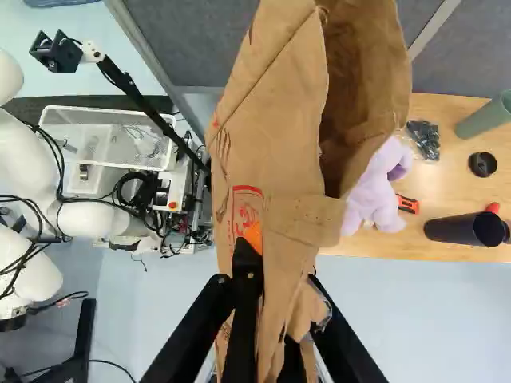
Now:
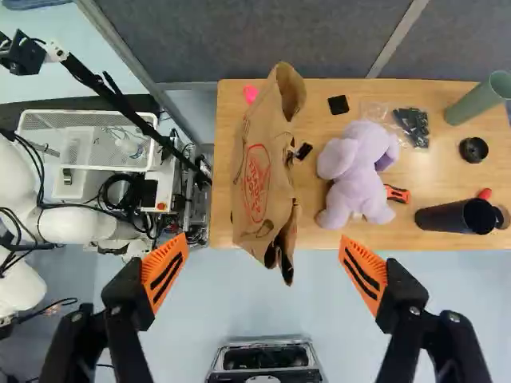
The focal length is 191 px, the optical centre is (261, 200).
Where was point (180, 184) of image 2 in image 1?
[191, 185]
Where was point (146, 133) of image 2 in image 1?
[166, 134]
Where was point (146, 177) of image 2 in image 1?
[159, 176]
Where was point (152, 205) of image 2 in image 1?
[164, 204]
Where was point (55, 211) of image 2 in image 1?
[74, 205]
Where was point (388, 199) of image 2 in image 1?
[399, 208]
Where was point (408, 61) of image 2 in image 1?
[421, 76]
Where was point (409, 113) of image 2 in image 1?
[420, 126]
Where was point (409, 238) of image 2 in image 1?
[417, 248]
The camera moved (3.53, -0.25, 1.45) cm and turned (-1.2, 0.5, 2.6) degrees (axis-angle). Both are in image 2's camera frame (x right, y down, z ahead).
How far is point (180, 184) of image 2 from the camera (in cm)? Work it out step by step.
Same point in image 1: (191, 185)
Lens distortion: small
Without the rotation = (191, 185) rotated by (1.2, -0.5, -2.6) degrees = (188, 184)
Parallax in x = 188 - 180 = 8 px, too small to triangulate
Estimated depth ≈ 87.7 cm
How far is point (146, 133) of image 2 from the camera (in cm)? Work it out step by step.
Same point in image 1: (166, 134)
Lens distortion: small
Without the rotation = (166, 134) rotated by (1.2, -0.5, -2.6) degrees = (160, 134)
Parallax in x = 160 - 146 = 14 px
Pixels from centre = 160 - 261 = -101 px
Depth = (focal length · move right - pixels from centre · move ahead) / parallax = (191 · 3.53 - (-101) · 1.45) / 14 = (674.23 - (-146.45)) / 14 = 820.68 / 14 = 58.6 cm
